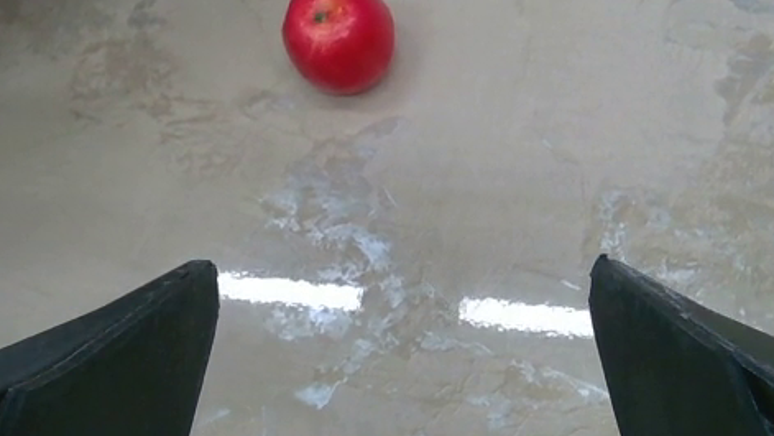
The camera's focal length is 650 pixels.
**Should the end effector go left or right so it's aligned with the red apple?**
left

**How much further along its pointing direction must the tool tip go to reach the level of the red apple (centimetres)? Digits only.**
27.0

